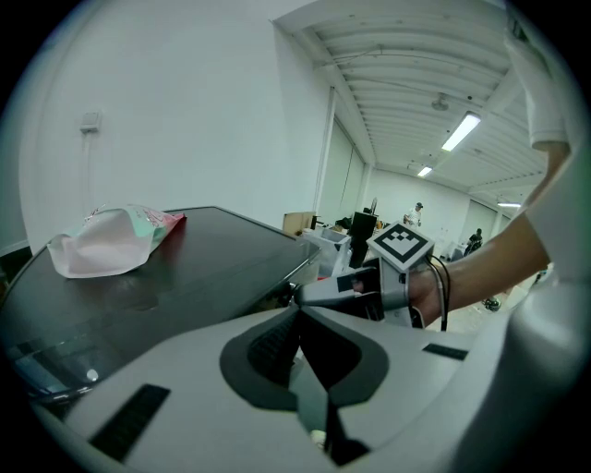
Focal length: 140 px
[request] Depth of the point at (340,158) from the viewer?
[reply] The point at (340,158) sits about 2.38 m away.
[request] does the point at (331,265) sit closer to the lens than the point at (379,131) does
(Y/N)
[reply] Y
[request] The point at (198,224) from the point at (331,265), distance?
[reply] Somewhere around 1.28 m.
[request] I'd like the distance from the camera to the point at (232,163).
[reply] Depth: 0.75 m.
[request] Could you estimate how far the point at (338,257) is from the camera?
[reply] Roughly 1.36 m.
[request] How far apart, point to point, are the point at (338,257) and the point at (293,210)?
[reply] Roughly 0.67 m in a straight line.
